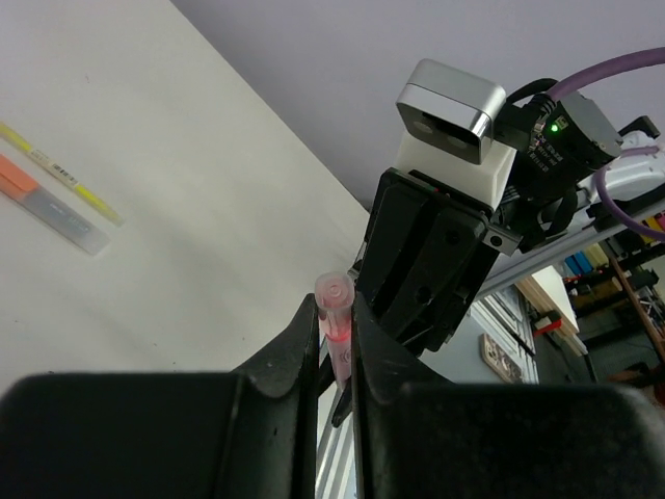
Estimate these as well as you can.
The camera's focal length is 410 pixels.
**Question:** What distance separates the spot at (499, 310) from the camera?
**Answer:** 1.024 m

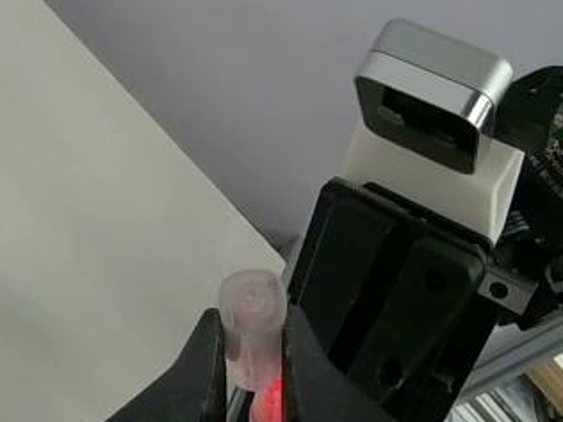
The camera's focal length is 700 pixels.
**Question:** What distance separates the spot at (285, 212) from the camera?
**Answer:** 0.872 m

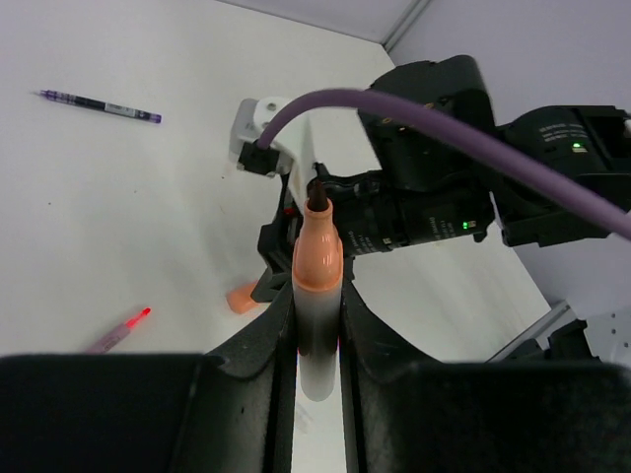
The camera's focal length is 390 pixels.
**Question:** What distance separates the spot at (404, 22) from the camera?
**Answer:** 0.927 m

